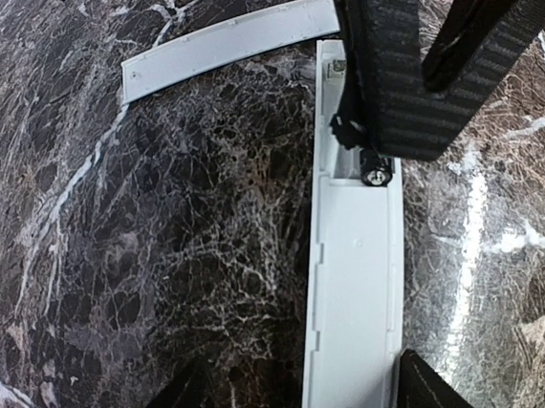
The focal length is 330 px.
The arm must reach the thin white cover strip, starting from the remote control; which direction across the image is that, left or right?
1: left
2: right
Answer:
1
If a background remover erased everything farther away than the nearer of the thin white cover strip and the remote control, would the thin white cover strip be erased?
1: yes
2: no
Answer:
1
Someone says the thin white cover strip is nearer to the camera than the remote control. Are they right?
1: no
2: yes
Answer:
1
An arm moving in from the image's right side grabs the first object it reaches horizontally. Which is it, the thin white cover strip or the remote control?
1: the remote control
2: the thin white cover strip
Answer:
1
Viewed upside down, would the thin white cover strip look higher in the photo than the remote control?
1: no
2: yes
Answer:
1
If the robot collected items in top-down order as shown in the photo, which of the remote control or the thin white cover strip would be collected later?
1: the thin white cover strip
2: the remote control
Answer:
2
